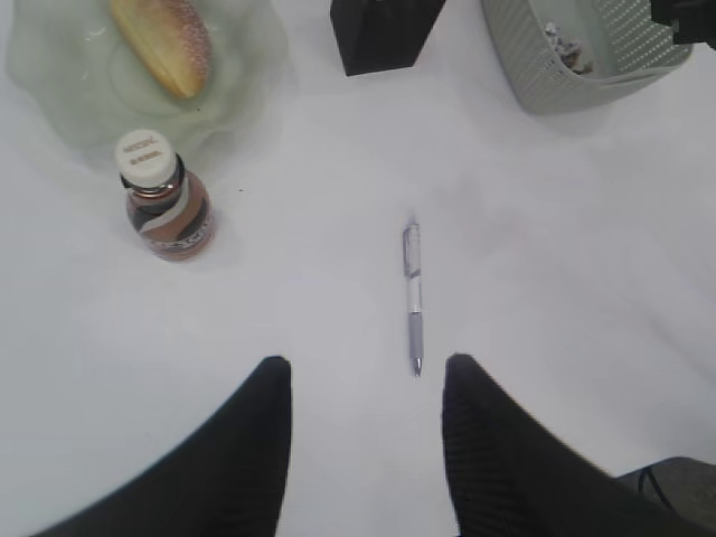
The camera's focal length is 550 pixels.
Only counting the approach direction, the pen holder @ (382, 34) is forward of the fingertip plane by 41.6 cm.
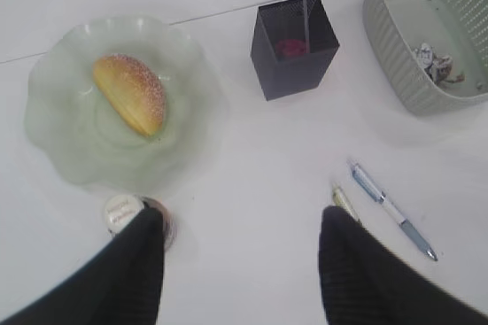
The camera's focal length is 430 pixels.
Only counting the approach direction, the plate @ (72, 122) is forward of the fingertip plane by 38.7 cm.
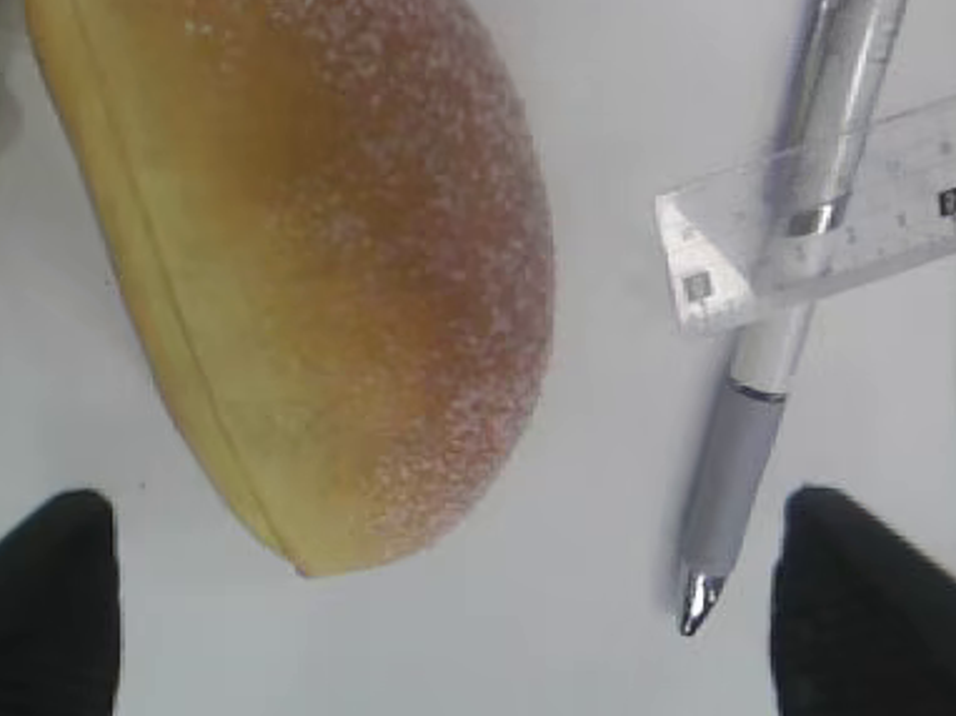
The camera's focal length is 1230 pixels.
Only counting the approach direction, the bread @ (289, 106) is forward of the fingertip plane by 4.6 cm.
